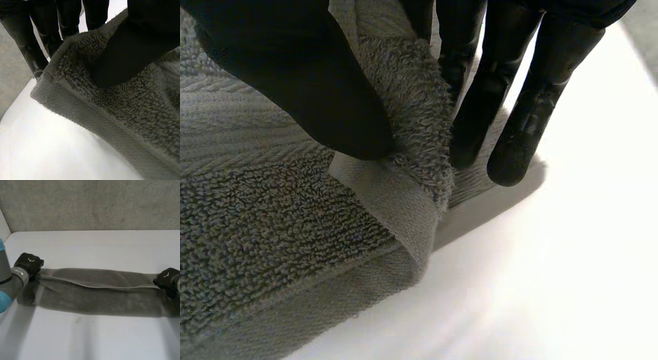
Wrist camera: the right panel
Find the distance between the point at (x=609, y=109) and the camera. ~42.2cm
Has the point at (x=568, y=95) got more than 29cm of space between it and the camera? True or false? True
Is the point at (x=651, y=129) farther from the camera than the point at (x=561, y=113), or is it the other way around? The point at (x=651, y=129)
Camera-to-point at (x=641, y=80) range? ~46.6cm
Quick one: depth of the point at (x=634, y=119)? ~43.6cm
